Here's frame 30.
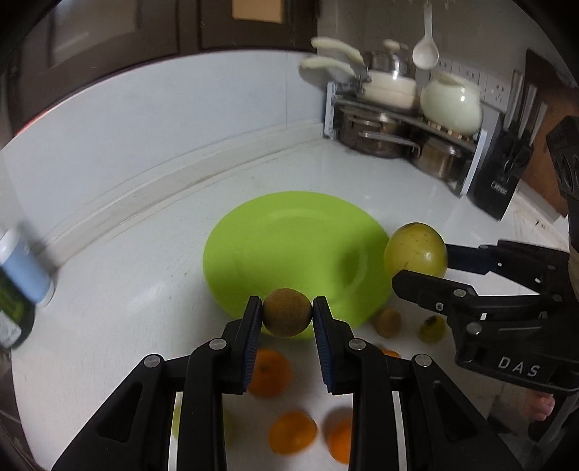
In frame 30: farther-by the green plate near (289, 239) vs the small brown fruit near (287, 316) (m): 0.163
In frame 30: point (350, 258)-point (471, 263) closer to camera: point (471, 263)
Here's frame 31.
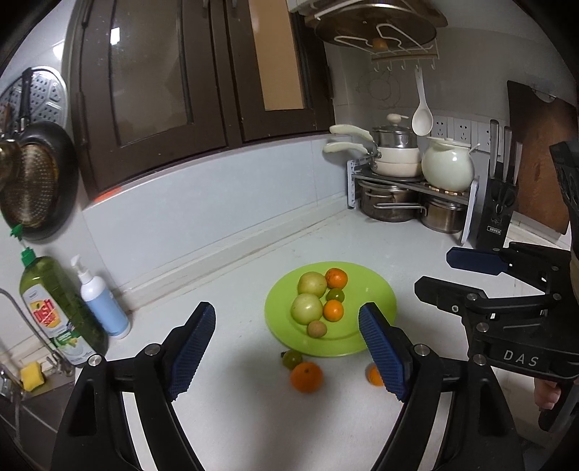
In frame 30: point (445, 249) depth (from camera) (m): 0.126
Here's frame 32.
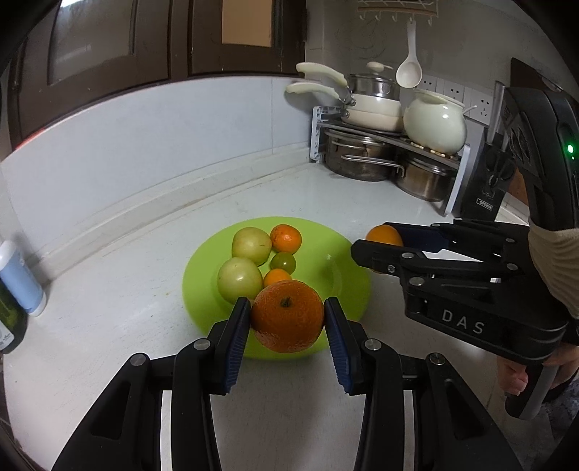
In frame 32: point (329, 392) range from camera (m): 0.162
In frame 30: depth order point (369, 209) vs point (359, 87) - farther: point (359, 87)
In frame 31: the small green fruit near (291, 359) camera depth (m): 0.263
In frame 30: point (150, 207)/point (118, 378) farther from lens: point (150, 207)
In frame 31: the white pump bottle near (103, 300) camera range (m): 0.288
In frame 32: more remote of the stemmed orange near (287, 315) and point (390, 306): point (390, 306)
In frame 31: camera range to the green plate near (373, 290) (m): 0.367
